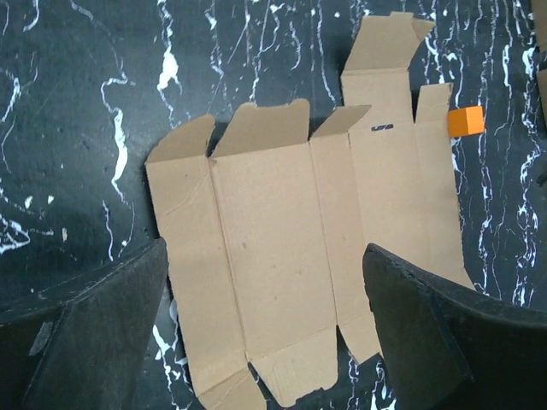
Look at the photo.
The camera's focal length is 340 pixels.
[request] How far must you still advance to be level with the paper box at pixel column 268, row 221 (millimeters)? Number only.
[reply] 90
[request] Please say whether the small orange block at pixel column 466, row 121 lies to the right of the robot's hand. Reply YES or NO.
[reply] YES
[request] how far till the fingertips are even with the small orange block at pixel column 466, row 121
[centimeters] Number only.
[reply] 21.7
